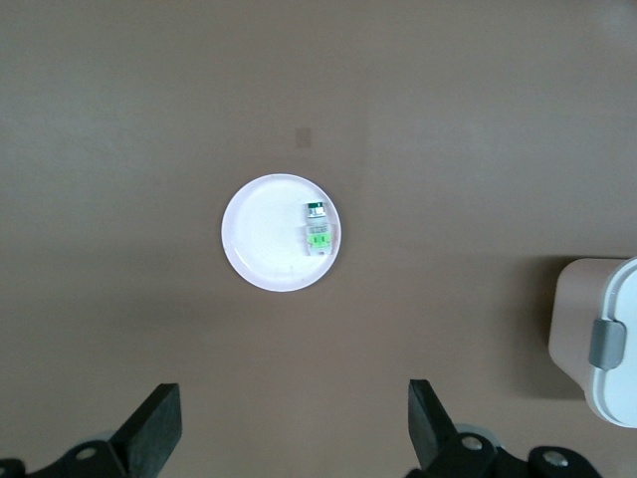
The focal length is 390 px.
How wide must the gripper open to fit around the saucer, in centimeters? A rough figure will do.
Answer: My estimate is 19 centimetres.
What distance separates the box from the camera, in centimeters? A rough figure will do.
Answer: 49 centimetres.
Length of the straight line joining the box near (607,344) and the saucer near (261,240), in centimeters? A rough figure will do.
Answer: Estimated: 50 centimetres.
